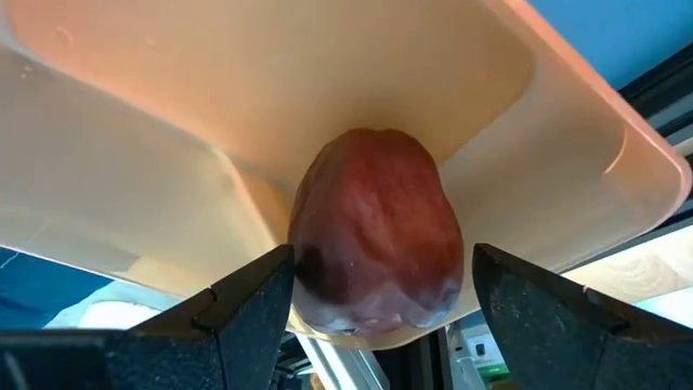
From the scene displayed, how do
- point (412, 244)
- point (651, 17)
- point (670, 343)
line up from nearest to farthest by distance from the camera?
point (670, 343)
point (412, 244)
point (651, 17)

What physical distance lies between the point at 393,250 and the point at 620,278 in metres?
0.239

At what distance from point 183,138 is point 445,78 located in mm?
110

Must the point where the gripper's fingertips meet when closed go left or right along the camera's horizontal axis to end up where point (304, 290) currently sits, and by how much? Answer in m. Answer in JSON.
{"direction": "left", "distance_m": 0.024}

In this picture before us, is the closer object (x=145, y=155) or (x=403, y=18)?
(x=403, y=18)

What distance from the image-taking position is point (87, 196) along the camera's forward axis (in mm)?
121

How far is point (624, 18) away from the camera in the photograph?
0.400ft

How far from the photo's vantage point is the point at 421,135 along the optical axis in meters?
0.143

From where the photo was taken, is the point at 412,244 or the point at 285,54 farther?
the point at 285,54

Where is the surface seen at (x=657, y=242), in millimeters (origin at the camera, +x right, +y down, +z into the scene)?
(192, 28, 215)

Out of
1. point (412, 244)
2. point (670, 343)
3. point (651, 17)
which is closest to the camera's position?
point (670, 343)

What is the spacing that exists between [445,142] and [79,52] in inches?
5.59

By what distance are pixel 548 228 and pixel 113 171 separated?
0.512 ft

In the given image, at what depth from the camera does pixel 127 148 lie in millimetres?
136

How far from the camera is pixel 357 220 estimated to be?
3.94 inches

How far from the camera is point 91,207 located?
12.0 cm

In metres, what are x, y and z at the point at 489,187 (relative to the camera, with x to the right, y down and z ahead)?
(0.056, -0.003, 0.138)

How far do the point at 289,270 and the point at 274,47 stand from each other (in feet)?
0.252

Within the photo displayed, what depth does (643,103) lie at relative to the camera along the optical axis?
0.135m

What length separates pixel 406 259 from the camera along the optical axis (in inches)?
3.89

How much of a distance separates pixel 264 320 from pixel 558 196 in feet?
0.324

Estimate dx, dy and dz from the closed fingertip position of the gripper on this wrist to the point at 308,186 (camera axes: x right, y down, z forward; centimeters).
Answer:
(-2.4, -2.2, 1.0)

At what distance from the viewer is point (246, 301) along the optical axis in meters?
0.069

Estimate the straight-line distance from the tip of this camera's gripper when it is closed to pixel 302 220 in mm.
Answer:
28

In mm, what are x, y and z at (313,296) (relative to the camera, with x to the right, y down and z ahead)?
(-10, 30, 105)

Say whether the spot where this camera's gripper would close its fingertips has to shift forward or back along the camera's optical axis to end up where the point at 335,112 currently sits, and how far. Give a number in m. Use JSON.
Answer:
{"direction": "forward", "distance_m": 0.030}

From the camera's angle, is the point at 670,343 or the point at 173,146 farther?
the point at 173,146
